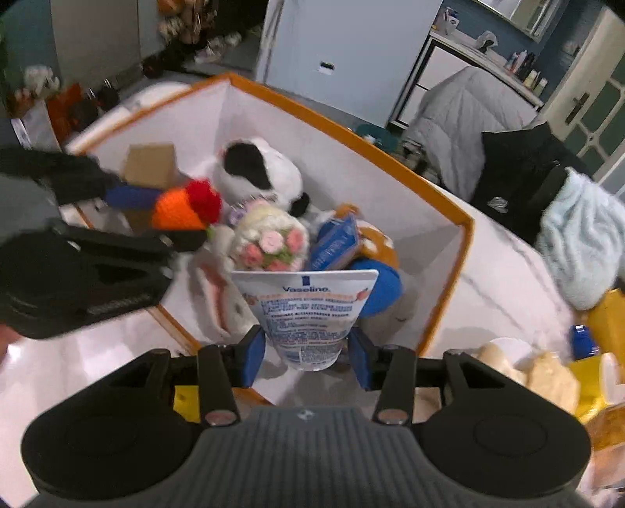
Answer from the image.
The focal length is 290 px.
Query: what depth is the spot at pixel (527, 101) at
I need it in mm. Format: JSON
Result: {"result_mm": 1137}
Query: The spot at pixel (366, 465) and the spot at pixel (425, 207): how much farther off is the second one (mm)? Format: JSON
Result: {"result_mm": 204}
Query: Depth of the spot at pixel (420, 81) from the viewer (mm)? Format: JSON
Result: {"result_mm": 1364}
